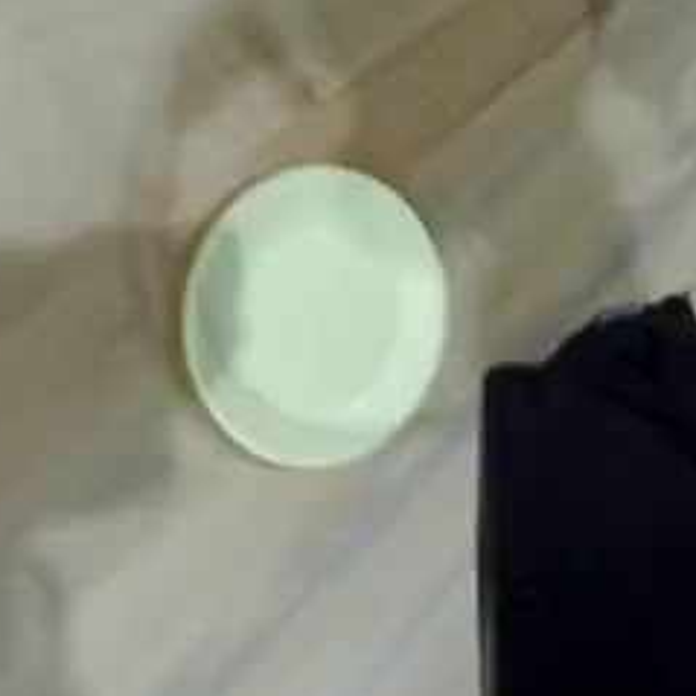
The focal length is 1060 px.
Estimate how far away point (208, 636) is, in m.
0.381
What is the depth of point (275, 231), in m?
0.395
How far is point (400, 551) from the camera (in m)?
0.436
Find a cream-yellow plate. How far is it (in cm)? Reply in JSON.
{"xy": [313, 310], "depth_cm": 40.6}
